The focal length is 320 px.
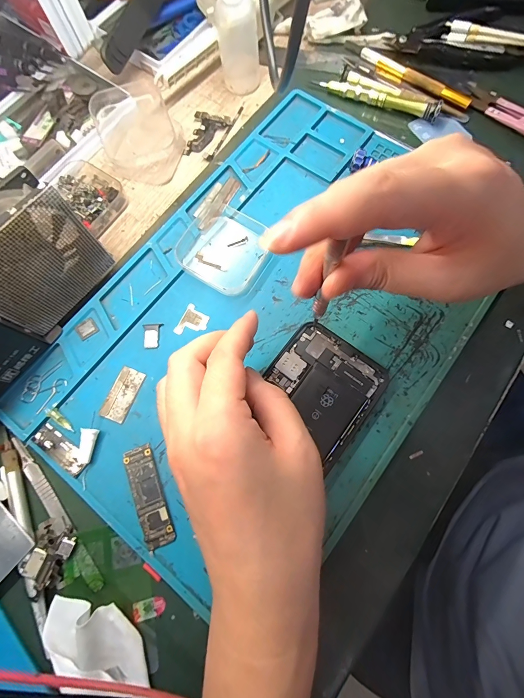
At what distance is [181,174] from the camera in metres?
0.291

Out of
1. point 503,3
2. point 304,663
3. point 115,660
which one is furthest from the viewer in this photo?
point 503,3

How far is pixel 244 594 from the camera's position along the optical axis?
0.437ft

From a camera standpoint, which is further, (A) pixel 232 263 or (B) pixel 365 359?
(A) pixel 232 263

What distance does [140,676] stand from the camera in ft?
0.604

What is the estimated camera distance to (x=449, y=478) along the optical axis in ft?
0.699

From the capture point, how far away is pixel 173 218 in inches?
10.54

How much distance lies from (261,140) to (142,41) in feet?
0.594

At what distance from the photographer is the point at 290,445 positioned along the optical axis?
5.98 inches

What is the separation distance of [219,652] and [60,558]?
0.412 feet

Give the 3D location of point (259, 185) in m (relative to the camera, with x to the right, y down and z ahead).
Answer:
(-0.002, -0.141, 0.275)

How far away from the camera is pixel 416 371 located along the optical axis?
23.1 cm

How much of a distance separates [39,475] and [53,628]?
0.090m

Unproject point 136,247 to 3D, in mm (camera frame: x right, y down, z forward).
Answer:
(-106, -86, 272)

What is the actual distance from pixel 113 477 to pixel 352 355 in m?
0.187

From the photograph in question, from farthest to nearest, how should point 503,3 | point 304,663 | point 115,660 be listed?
1. point 503,3
2. point 115,660
3. point 304,663

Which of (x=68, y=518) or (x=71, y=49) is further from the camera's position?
(x=71, y=49)

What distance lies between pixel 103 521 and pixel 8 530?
58mm

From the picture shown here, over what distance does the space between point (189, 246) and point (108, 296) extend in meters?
0.075

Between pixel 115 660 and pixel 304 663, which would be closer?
pixel 304 663

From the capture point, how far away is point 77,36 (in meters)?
0.314

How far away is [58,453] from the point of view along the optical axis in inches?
8.74

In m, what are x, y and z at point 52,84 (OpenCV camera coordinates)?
(-0.208, -0.263, 0.318)
